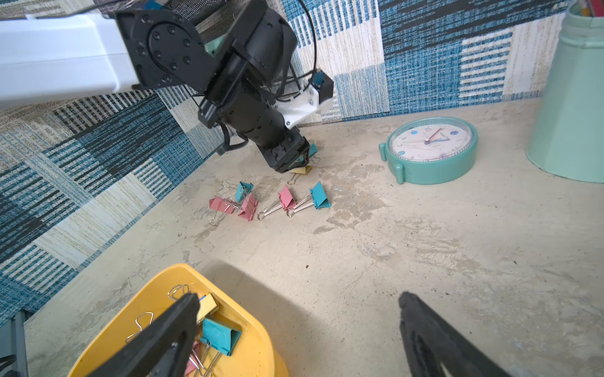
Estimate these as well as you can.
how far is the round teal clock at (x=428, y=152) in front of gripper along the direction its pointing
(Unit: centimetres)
25.2

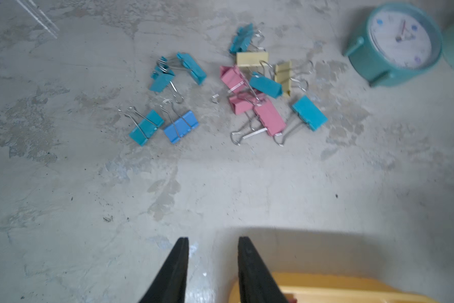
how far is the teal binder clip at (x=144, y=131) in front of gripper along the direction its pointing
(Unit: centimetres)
17.7

